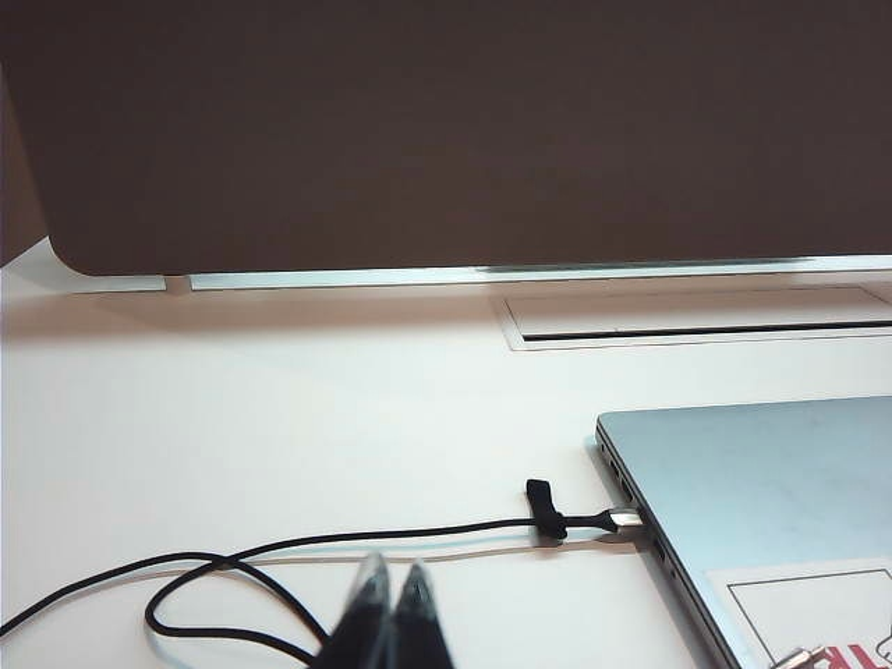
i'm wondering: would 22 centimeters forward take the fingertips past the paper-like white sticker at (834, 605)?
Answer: Yes
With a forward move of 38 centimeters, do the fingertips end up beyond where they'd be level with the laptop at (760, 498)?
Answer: Yes
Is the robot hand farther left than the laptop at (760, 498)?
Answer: Yes
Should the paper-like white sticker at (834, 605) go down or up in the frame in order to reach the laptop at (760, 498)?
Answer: up
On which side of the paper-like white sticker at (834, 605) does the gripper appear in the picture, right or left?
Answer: left
